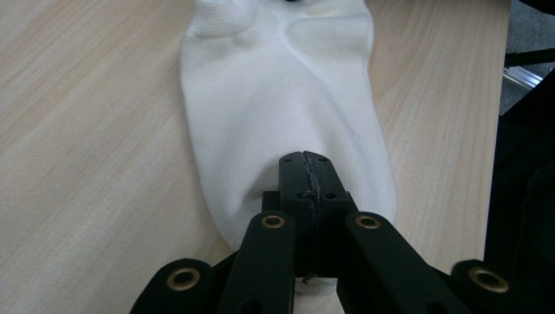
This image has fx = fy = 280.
Measure how far the point at (x=206, y=153) and the point at (x=121, y=206) are from each other. I need it in centimetres. A rough figure will do.

around 4 cm

The point at (x=72, y=242) is how far from the camera? I need it in centimetres. A rough figure will do.

around 10 cm

Tell me the distance from the camera to the point at (x=206, y=157). I need it in centimetres. A rough figure will do.

around 10 cm

What's the distance from my viewpoint to the point at (x=206, y=153)? I need it in centimetres. A rough figure will do.

around 10 cm

What's the depth of the point at (x=121, y=206) in this frame? I need it in centimetres. A rough figure will do.

around 10 cm

Can you tell me whether the point at (x=156, y=238) or the point at (x=28, y=20) is closer to the camera?

the point at (x=156, y=238)

The point at (x=193, y=145) — depth? I need it in centimetres. A rough figure will do.

around 11 cm

Based on this photo, what's the distance between the point at (x=72, y=242) and the point at (x=28, y=20)? I need it in centimetres. A rough figure will do.

around 10 cm

